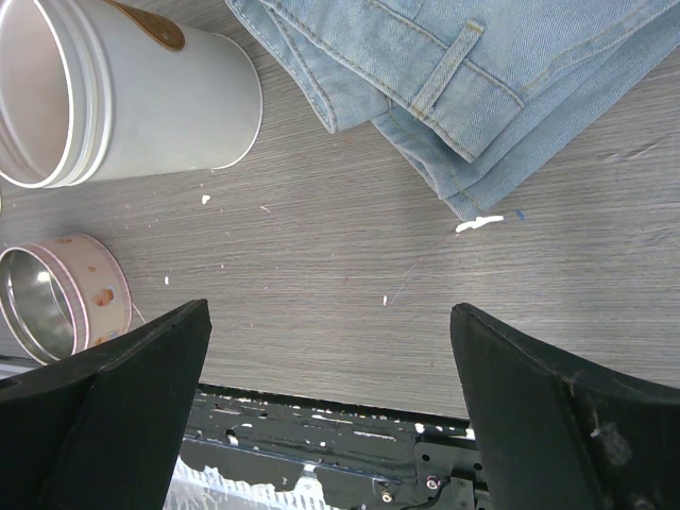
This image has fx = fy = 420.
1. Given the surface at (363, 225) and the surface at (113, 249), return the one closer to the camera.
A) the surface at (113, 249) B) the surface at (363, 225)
B
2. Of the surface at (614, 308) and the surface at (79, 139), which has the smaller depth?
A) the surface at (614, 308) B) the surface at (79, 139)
B
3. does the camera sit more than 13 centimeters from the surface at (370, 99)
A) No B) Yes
B
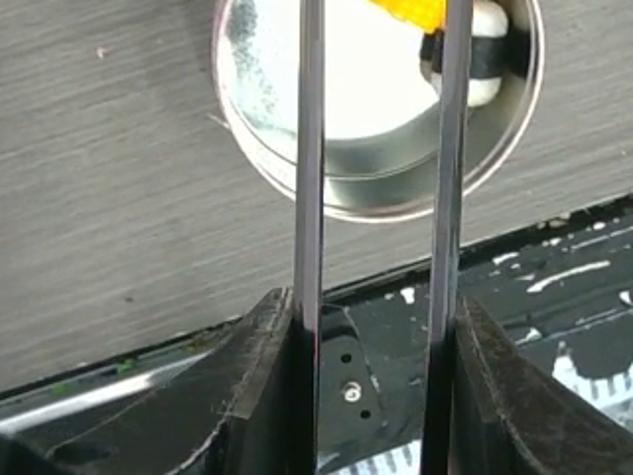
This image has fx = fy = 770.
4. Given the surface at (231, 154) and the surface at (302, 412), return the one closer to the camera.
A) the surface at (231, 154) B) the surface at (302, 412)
B
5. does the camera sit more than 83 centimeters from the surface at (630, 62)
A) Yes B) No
B
